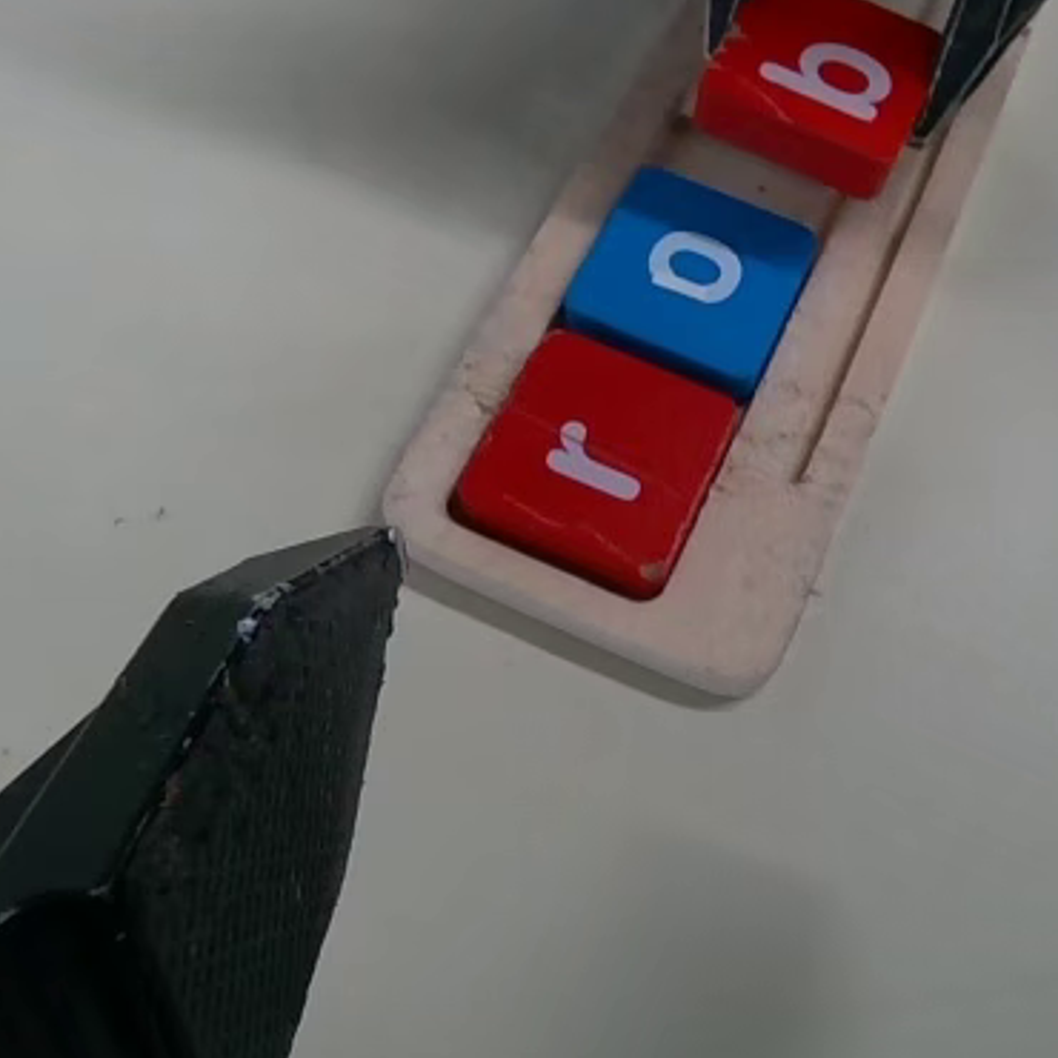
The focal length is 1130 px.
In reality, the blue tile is 3 cm wide.
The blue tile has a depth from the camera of 17 cm.
